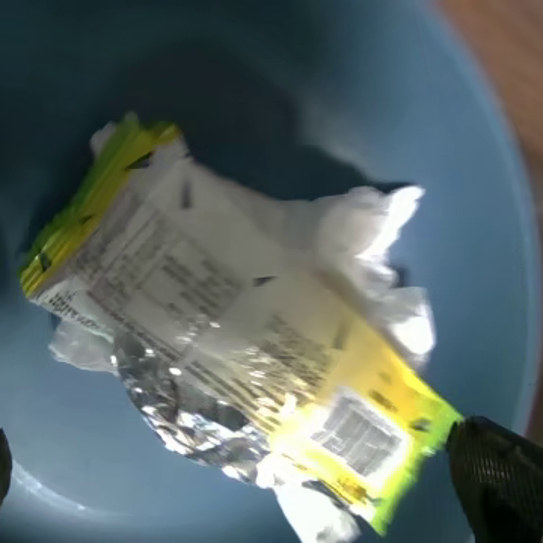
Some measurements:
the wrapper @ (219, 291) distance from fingertips (cm) = 3.4
